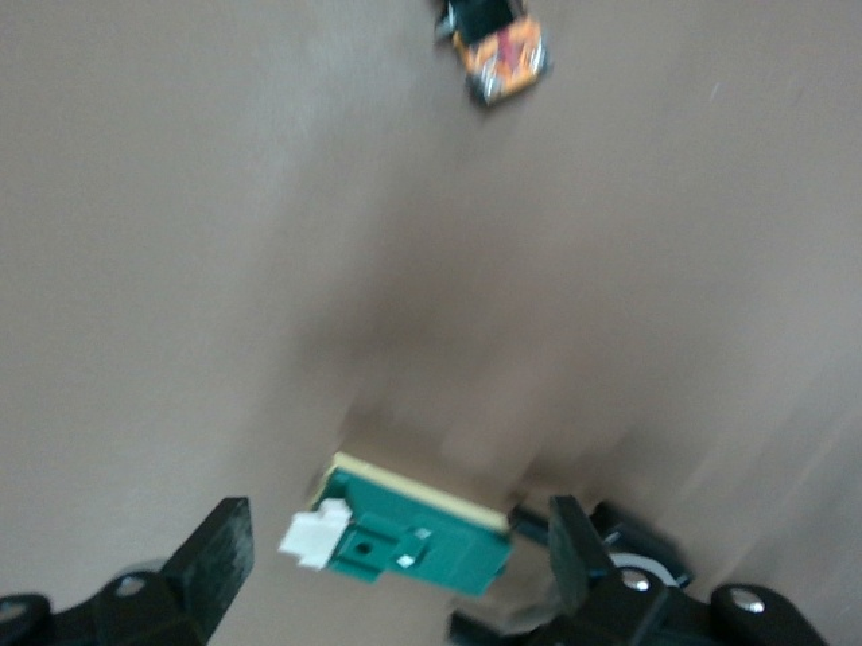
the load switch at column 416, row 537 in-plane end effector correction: Right: 0 cm, down: 7 cm.
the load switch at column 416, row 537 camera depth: 29 cm.
